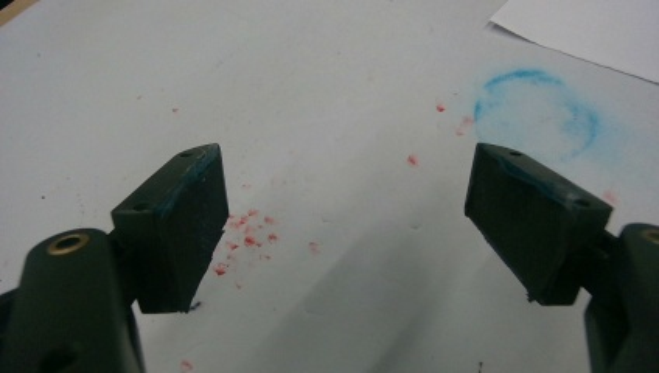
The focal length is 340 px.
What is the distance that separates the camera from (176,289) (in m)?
0.078

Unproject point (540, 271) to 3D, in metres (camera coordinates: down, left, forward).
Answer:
(0.019, -0.048, 0.077)

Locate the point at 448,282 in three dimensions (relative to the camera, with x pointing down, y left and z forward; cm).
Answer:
(3.4, -4.2, 12.0)

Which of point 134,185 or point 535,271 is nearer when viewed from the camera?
point 535,271

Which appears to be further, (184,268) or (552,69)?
(552,69)

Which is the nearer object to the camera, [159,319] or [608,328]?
[608,328]

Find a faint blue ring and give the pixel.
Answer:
[536,109]

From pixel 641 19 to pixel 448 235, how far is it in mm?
133

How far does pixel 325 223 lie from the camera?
0.462ft

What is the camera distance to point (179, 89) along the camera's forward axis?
200 millimetres

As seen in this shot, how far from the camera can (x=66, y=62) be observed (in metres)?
0.243

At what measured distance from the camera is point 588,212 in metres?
0.067

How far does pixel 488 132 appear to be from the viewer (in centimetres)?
14.2

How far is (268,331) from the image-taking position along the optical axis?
12.6 centimetres

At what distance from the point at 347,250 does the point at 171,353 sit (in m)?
0.080

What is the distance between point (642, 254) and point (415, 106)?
0.352 ft

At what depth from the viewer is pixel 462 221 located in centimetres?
12.8

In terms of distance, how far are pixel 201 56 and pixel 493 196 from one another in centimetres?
19.1
